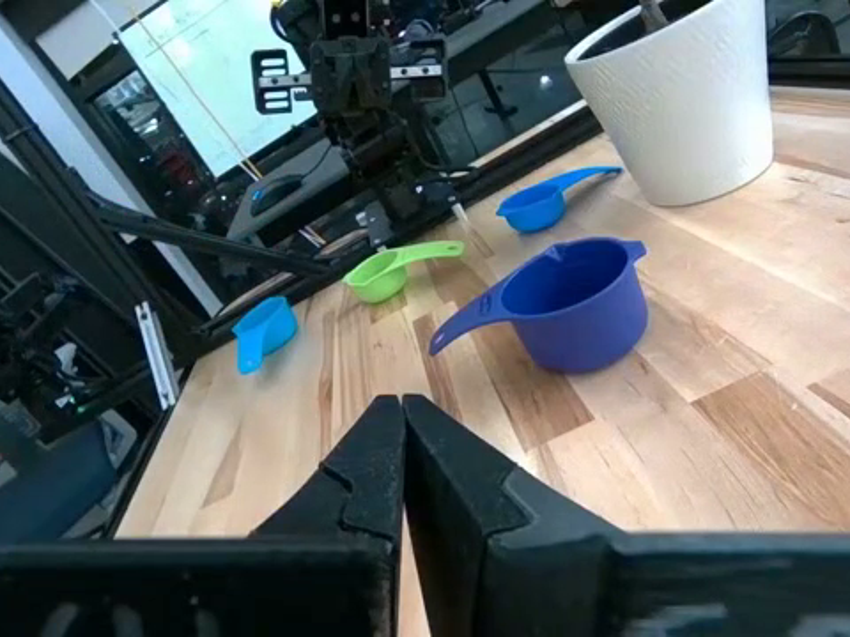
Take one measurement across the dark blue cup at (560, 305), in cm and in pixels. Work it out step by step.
Actual size: about 11.2 cm
Endpoints: (468, 305), (645, 305)
Size in the image = 645 - 468 = 177 px
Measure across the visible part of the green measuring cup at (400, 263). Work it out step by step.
Actual size: about 10.4 cm
Endpoints: (355, 291), (440, 240)
Size in the image = sqrt((440 - 355)^2 + (291 - 240)^2) = 99 px
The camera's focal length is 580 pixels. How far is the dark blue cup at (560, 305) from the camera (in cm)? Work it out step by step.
Distance from the camera = focal length * actual size / size in the image = 580 * 11.2 / 177 = 36.7 cm
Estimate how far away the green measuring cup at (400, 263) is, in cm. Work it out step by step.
Distance from the camera = focal length * actual size / size in the image = 580 * 10.4 / 99 = 60.9 cm
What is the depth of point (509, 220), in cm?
56.5
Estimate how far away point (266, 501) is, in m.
0.432
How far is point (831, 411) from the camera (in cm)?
25.4
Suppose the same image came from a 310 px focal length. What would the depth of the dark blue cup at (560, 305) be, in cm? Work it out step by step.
Distance from the camera = focal length * actual size / size in the image = 310 * 11.2 / 177 = 19.6 cm
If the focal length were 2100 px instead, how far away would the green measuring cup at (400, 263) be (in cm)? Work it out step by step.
Distance from the camera = focal length * actual size / size in the image = 2100 * 10.4 / 99 = 220.6 cm
